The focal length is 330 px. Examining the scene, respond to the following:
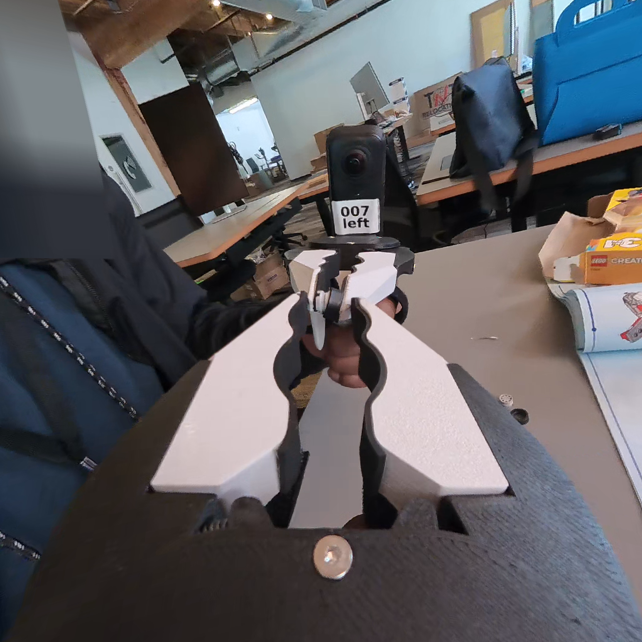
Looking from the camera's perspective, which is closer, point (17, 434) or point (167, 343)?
point (17, 434)

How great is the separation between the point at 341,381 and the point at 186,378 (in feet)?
0.649

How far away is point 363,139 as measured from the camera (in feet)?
0.807

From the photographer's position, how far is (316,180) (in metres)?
2.974

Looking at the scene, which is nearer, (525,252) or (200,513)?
(200,513)

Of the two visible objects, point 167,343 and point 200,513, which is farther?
point 167,343

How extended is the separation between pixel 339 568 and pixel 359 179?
0.262m

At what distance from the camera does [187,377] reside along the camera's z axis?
0.294ft

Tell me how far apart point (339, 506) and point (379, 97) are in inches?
164.37

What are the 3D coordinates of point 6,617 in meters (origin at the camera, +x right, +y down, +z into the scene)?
(-0.186, 0.176, 0.203)

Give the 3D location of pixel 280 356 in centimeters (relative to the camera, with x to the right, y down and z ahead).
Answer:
(-1.1, 1.0, 9.8)

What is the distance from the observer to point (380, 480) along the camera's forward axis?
0.237ft

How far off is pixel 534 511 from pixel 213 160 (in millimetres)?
2583

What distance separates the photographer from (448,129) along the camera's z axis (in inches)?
87.72

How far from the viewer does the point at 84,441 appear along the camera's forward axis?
0.868 ft

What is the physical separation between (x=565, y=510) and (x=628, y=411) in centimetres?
28.7

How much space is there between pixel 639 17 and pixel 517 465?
1233mm

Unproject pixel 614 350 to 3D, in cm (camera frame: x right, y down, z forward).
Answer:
(27.8, 2.8, 30.4)

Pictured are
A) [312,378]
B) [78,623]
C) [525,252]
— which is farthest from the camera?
[525,252]

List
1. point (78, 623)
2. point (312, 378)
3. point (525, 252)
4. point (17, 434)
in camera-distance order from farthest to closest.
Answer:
point (525, 252) > point (312, 378) > point (17, 434) > point (78, 623)

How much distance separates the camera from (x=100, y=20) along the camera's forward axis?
449.5 centimetres

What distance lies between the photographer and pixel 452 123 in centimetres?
222.3

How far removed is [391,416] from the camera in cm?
7.8
